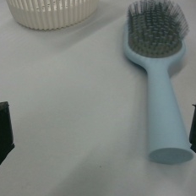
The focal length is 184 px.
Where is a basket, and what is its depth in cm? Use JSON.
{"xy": [51, 9], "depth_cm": 24.1}
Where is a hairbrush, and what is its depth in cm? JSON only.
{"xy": [161, 78], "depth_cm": 18.8}
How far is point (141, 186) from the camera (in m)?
0.139
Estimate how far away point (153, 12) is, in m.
0.236
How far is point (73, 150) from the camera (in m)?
0.157
